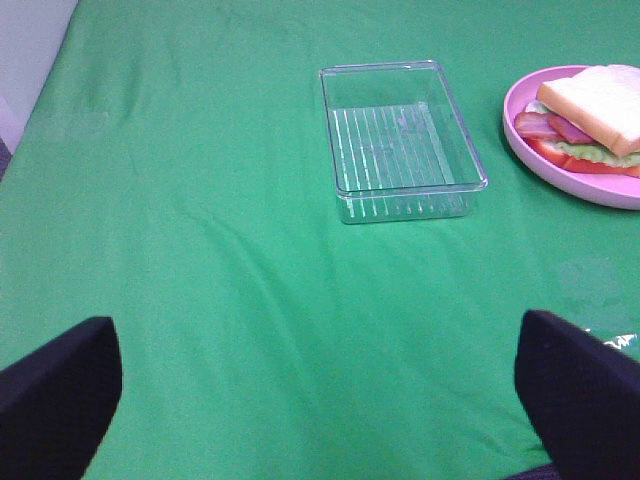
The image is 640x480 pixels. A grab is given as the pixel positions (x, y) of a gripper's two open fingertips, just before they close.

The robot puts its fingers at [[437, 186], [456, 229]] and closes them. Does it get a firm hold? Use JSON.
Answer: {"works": true}

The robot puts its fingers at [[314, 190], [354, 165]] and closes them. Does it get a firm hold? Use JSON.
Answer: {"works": true}

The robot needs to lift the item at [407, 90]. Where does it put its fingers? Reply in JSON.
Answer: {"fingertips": [[423, 129], [474, 134]]}

